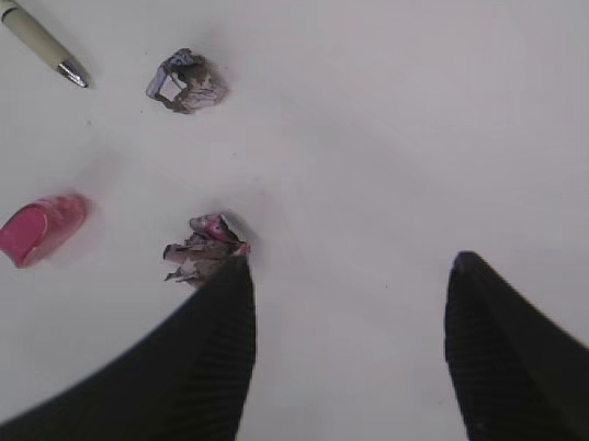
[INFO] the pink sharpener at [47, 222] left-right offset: left 142 mm
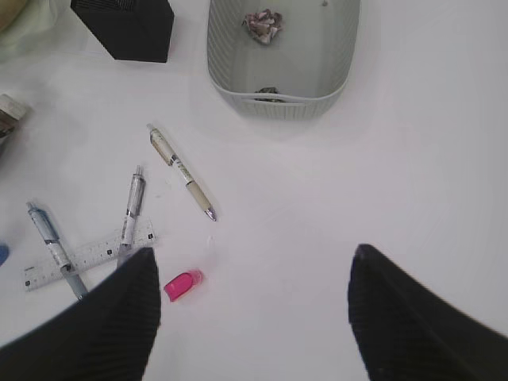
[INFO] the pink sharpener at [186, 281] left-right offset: left 65 mm
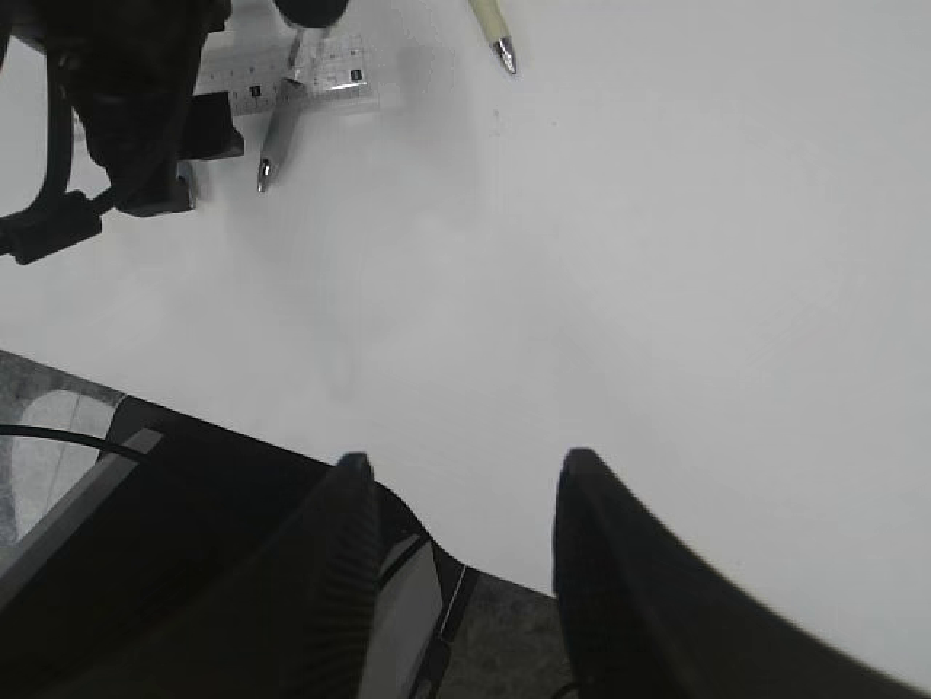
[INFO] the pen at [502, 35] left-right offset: right 25 mm
